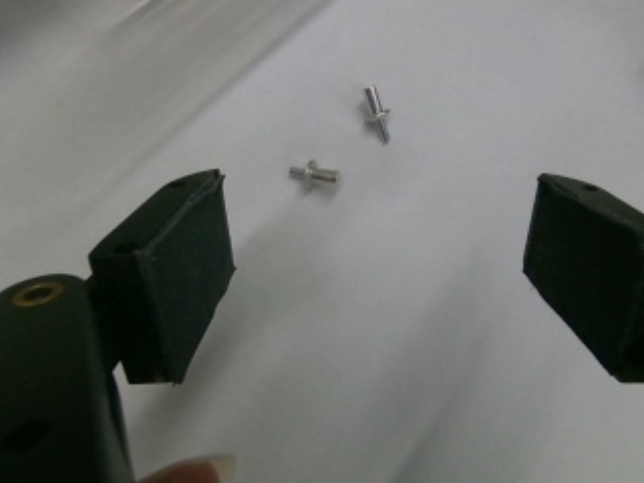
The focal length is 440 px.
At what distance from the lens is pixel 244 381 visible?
0.440 feet

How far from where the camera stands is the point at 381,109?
15.0 cm

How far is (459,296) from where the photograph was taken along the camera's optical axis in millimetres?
150

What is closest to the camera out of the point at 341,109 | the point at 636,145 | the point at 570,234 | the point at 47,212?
the point at 570,234

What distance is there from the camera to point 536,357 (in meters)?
0.152

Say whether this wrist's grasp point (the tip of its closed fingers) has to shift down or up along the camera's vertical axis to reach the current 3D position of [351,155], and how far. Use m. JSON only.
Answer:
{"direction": "up", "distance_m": 0.025}

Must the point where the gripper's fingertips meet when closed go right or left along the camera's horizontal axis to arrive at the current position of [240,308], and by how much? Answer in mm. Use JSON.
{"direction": "left", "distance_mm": 38}

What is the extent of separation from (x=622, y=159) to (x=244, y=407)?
0.174 meters

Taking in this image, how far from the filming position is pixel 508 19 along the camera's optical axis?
171 mm

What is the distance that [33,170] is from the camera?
0.133m

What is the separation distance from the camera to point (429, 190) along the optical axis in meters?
0.154

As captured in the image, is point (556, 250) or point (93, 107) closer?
point (556, 250)

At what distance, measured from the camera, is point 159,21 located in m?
0.145

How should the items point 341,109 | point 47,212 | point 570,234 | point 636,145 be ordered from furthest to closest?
point 636,145 → point 341,109 → point 47,212 → point 570,234

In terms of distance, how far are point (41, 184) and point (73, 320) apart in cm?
8.4

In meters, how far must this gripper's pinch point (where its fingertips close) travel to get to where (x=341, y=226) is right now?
0.040

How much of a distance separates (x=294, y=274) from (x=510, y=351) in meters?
0.081

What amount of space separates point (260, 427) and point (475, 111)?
5.26 inches

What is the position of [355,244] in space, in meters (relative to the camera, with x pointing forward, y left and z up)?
(0.146, -0.011, -0.001)

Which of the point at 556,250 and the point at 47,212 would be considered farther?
the point at 47,212

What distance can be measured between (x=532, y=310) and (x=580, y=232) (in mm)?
75

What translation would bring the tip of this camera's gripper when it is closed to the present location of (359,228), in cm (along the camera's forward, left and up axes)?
(4.0, 0.0, 0.0)

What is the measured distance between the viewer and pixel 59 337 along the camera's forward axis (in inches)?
2.52

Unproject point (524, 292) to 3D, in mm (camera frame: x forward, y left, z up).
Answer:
(155, -74, -19)

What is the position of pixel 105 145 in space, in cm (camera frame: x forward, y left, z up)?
(13.7, 6.5, 2.9)

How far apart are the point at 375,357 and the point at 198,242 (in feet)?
0.246

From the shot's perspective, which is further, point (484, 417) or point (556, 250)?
point (484, 417)
